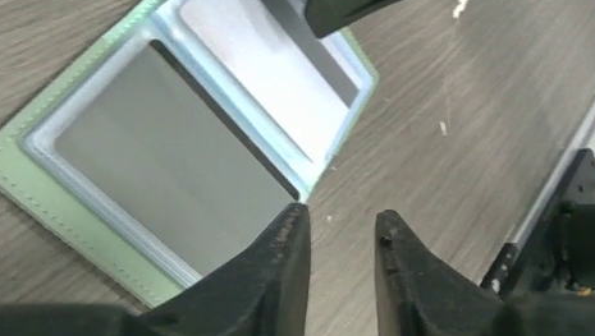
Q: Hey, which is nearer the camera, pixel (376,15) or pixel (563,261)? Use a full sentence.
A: When pixel (376,15) and pixel (563,261) are compared by distance to the camera, the closer is pixel (376,15).
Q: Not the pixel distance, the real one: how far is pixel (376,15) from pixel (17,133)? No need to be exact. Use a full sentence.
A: The segment joining pixel (376,15) and pixel (17,133) has a length of 19 cm.
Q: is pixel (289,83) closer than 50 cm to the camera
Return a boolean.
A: True
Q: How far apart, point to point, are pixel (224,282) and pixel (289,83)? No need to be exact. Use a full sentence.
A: The direct distance between pixel (224,282) and pixel (289,83) works out to 15 cm.
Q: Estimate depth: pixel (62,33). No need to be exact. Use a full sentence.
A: The estimated depth of pixel (62,33) from the camera is 18 cm.
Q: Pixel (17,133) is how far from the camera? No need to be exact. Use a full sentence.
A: From where the picture was taken, pixel (17,133) is about 17 cm away.
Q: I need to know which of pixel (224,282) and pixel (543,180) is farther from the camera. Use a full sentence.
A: Between pixel (224,282) and pixel (543,180), the greater distance from the camera belongs to pixel (543,180).
